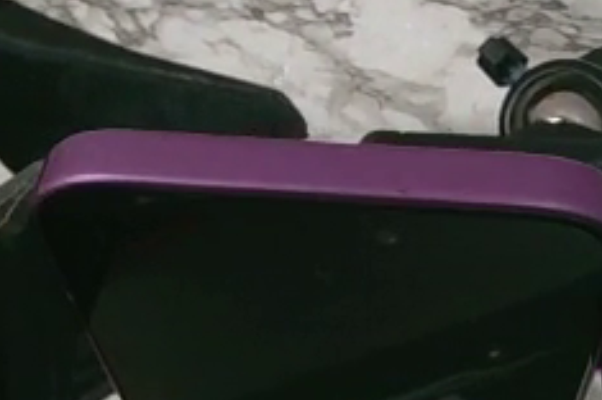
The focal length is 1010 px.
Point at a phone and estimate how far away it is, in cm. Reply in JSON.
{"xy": [347, 337], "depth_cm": 13.3}
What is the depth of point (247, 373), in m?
0.143
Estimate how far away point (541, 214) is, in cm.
11.1
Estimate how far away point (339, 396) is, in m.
0.146
